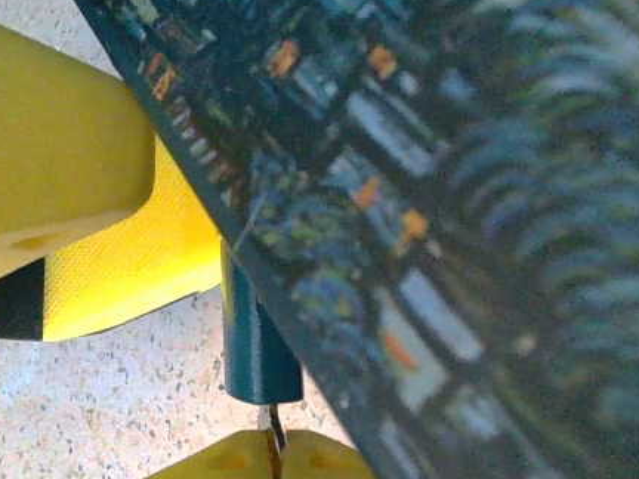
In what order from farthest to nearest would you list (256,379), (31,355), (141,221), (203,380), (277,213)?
(31,355) → (203,380) → (141,221) → (256,379) → (277,213)

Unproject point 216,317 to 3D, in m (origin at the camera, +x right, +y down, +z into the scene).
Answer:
(-0.029, 0.022, 0.160)

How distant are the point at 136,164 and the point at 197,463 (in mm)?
41

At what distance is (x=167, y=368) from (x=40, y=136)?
0.12 m

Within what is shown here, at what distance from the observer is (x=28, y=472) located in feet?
0.71

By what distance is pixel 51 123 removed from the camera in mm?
61

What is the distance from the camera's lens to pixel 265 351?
0.08 meters

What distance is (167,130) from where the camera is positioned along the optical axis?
6.4 centimetres

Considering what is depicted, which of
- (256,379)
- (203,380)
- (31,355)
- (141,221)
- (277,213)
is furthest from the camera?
(31,355)

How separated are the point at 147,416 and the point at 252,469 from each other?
10.9 centimetres

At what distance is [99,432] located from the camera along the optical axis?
189 mm

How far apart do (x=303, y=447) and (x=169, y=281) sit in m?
0.05

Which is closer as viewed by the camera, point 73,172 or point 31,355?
point 73,172

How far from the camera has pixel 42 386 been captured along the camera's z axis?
0.22 m

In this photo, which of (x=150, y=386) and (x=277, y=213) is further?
(x=150, y=386)

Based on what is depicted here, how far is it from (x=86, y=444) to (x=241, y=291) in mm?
145

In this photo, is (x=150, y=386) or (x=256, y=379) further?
(x=150, y=386)

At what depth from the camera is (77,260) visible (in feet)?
0.41

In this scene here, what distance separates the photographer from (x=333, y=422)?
0.13 metres

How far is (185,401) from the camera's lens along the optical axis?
16.3 cm

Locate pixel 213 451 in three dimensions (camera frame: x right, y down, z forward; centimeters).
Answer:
(-1.5, 3.0, 8.1)

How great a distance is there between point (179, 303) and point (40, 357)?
0.316 ft

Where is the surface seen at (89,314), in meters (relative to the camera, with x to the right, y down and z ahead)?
(-0.052, 0.017, 0.125)
